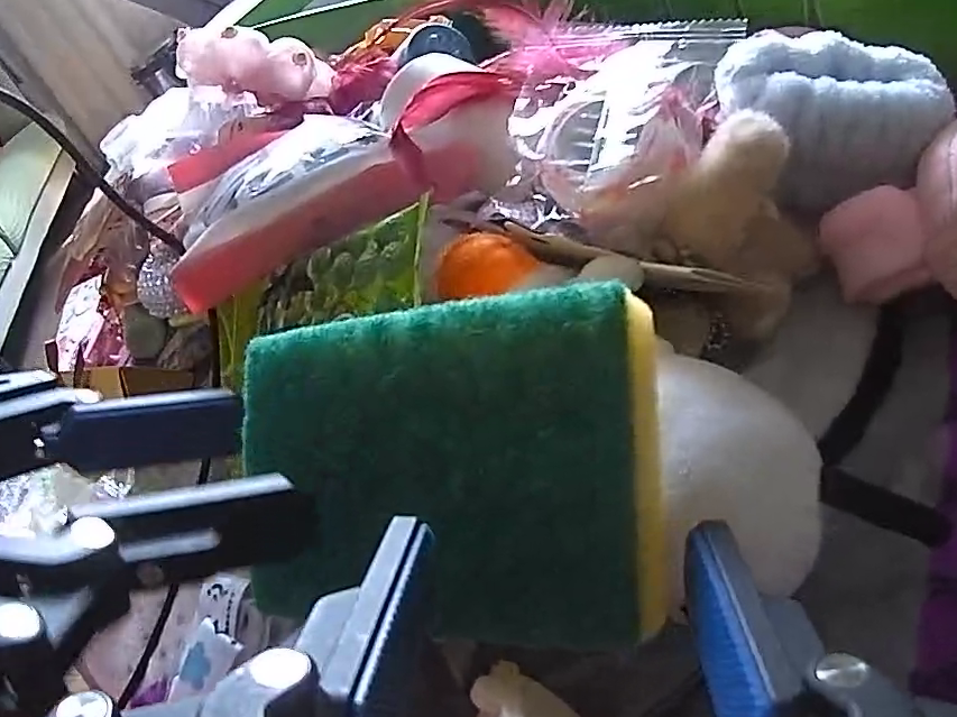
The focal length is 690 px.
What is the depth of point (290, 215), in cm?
20.5
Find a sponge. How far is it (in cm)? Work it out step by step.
Location: (445, 463)
Opposite edges: (444, 304), (459, 637)
Size in the image = sqrt((459 - 444)^2 + (637 - 304)^2) = 333 px
True size ≈ 6.4 cm
Distance from the camera = focal length * true size / size in the image = 690 * 6.4 / 333 = 13.3 cm
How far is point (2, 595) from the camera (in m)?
0.09
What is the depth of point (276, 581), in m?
0.14
